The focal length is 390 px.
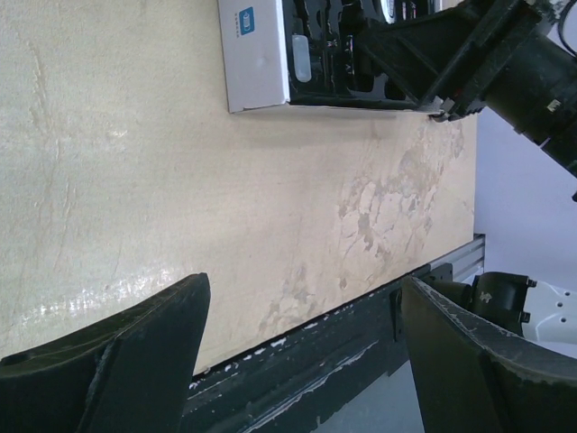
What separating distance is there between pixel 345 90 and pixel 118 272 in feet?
0.72

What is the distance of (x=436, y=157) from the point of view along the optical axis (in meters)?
0.59

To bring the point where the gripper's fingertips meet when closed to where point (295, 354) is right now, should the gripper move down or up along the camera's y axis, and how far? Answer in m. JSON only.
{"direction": "down", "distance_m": 0.106}

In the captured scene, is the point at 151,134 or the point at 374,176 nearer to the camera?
the point at 151,134

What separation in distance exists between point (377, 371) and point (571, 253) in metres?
0.47

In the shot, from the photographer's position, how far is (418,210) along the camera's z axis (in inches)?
21.90

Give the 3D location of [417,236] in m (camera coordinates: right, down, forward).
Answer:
(0.192, 0.030, 0.559)

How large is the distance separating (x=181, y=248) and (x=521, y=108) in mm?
253

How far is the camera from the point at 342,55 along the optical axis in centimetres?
31.8

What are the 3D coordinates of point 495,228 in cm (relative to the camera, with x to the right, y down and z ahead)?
(42.5, 2.5, 75.8)

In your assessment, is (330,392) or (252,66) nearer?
(252,66)

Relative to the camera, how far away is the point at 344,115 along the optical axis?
0.41m

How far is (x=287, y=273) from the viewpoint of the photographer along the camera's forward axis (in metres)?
0.36

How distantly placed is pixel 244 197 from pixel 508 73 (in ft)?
0.69

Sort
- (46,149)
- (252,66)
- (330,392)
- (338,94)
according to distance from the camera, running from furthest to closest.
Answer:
(330,392) > (338,94) > (252,66) > (46,149)

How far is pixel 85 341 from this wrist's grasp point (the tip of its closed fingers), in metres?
0.08

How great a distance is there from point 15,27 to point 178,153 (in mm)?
105

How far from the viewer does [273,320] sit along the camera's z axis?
0.35m

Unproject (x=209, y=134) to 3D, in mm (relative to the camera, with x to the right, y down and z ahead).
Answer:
(-57, -60, 291)

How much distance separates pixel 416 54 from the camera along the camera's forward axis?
0.26 m

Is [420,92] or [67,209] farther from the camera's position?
[420,92]

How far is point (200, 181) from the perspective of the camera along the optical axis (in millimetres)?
288

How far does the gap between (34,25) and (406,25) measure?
22.4cm

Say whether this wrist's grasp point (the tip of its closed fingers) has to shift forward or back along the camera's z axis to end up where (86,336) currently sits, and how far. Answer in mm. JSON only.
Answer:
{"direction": "back", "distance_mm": 59}

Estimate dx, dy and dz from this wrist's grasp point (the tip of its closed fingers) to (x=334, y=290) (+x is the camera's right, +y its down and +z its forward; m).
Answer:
(0.045, 0.054, 0.269)

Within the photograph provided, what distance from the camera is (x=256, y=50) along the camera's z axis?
10.47 inches

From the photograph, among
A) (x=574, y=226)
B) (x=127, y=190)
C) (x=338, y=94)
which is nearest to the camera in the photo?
(x=127, y=190)
